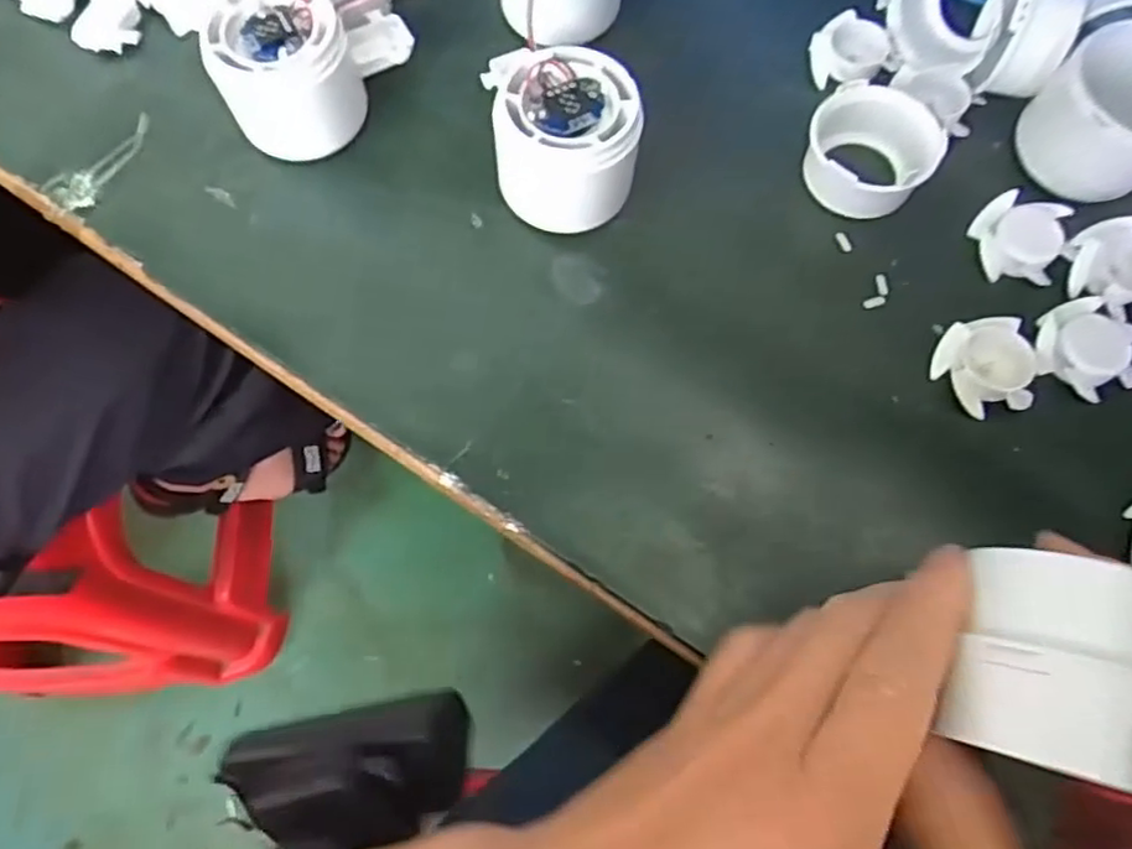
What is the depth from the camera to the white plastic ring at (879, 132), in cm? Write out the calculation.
Opposite edges: (805, 150), (947, 150)
True size across the view ≈ 6.2 cm
Size in pixels = 947 − 805 = 142 px
Focal length ≈ 760 px
Distance = focal length × true size ÷ size in pixels = 760 × 6.2 ÷ 142 = 33.2 cm
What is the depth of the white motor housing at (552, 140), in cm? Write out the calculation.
Opposite edges: (562, 46), (562, 234)
True size across the view ≈ 7.9 cm
Size in pixels = 234 − 46 = 188 px
Distance = focal length × true size ÷ size in pixels = 760 × 7.9 ÷ 188 = 31.9 cm
